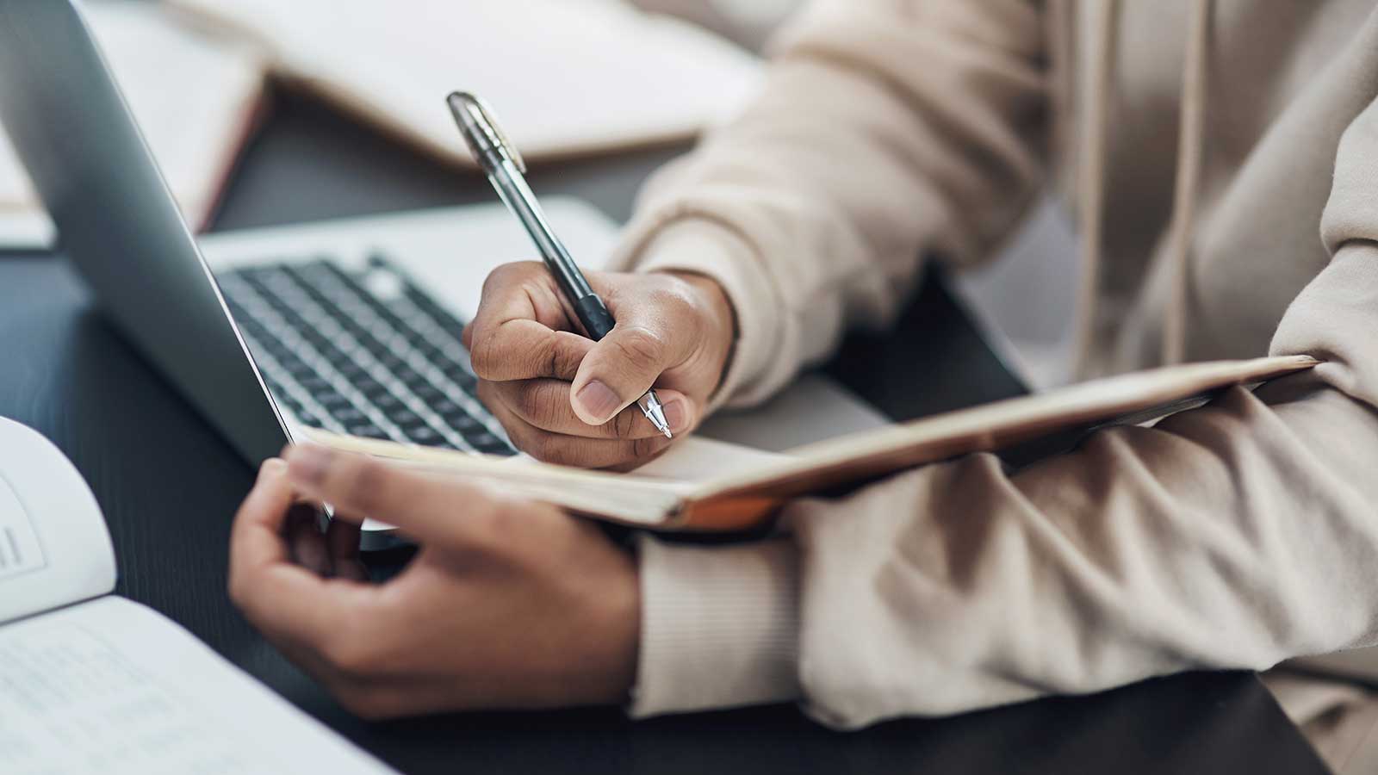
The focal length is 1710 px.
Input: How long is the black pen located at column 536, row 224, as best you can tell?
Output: 13.7 cm
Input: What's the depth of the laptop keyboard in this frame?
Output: 67.8 cm
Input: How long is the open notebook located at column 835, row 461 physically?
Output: 27.7 cm
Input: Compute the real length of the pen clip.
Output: 3.7 cm
